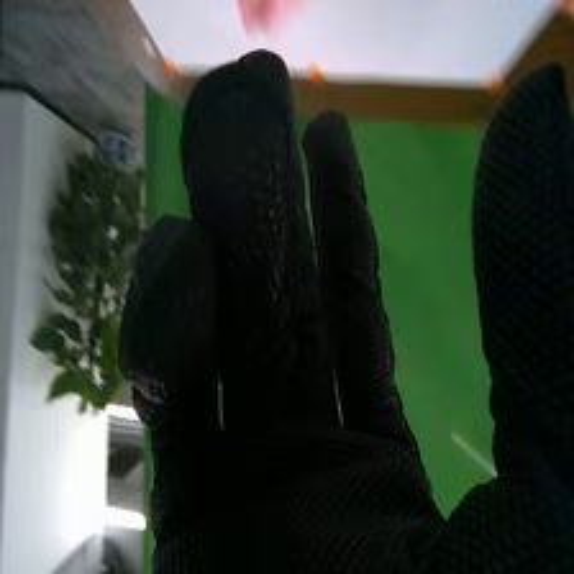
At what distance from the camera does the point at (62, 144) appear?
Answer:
around 247.6 centimeters
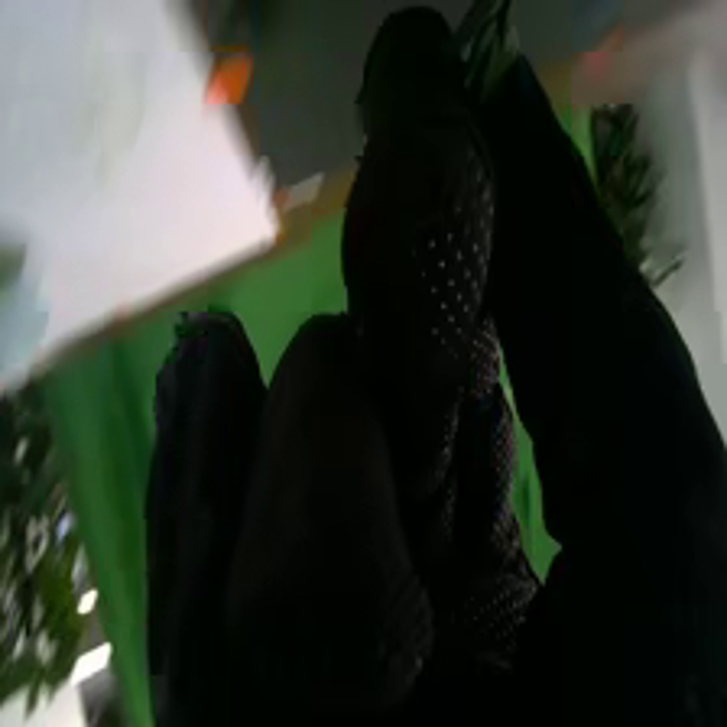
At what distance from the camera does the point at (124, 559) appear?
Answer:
around 123.4 centimeters
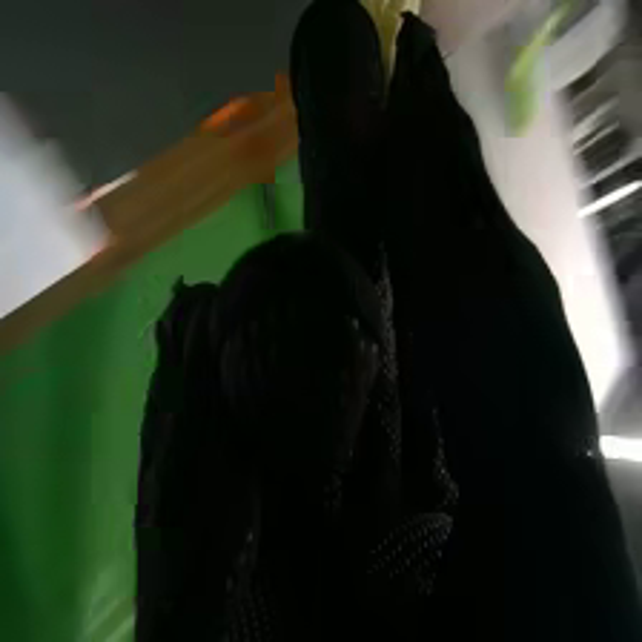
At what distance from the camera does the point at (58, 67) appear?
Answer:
around 16.6 centimeters
